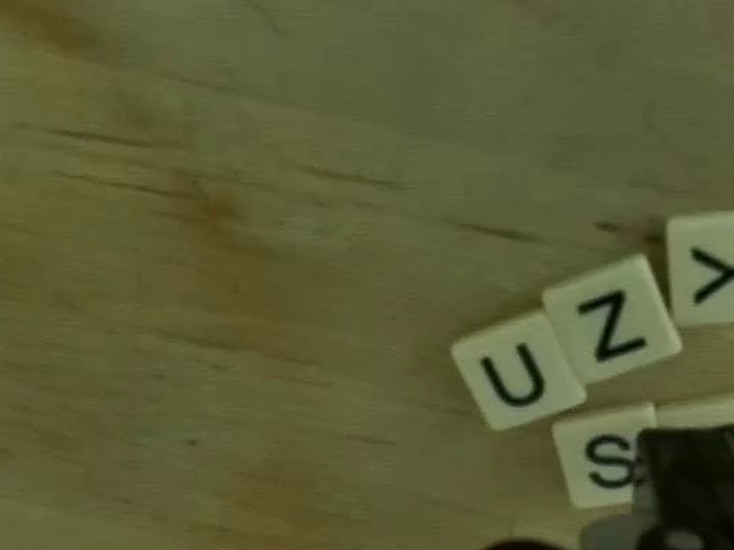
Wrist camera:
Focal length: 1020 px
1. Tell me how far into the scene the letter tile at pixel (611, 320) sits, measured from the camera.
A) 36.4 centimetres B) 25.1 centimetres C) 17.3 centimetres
C
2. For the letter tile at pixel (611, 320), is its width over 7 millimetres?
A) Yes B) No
A
